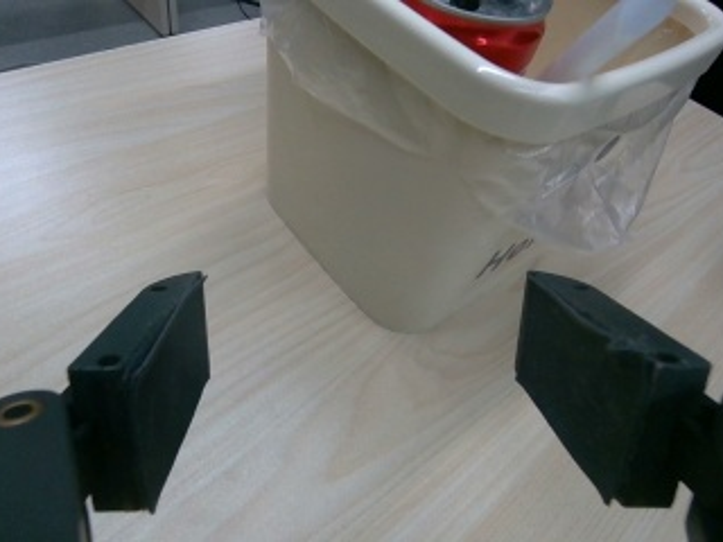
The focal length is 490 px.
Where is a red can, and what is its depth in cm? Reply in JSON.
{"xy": [495, 25], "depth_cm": 15.7}
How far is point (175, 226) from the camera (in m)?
0.281
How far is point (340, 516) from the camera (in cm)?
20.1
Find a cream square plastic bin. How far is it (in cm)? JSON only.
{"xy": [416, 134], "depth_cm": 17.2}
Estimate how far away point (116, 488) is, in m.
0.071
